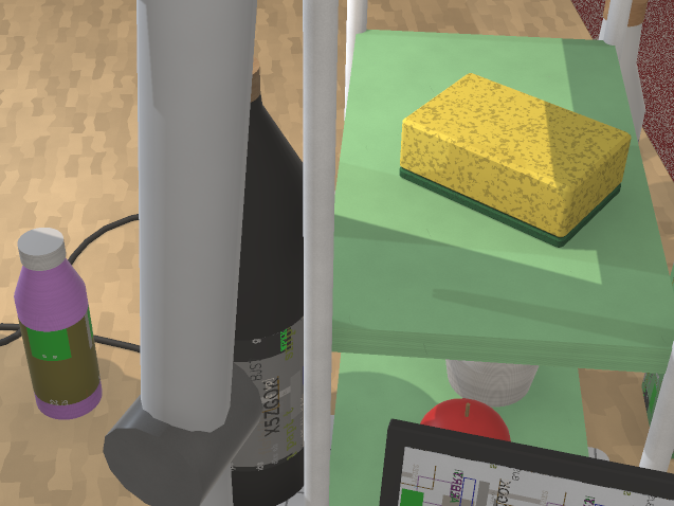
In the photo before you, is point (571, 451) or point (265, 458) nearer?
point (265, 458)

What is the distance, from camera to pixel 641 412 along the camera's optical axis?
2.739 feet

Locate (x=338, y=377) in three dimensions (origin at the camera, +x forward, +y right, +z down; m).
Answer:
(0.857, 0.001, 0.094)

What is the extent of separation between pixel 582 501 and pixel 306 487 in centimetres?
16.5

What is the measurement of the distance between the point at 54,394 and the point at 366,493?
233mm

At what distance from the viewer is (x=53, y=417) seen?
0.82 m

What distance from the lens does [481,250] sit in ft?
1.96

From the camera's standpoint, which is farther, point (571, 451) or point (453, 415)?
point (571, 451)

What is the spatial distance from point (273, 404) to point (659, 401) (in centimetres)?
24.1

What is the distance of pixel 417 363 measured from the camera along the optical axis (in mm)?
844

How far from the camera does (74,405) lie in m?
0.81

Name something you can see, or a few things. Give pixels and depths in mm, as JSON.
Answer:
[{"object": "sponge", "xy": [514, 158], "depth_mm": 596}, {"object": "bottle", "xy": [56, 327], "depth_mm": 763}]

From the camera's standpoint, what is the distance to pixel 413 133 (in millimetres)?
624

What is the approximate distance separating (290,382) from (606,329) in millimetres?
220

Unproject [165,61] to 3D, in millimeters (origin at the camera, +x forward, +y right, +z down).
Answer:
(406, -61, -68)

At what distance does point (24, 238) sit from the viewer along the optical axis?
2.453ft

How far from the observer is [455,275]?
581mm
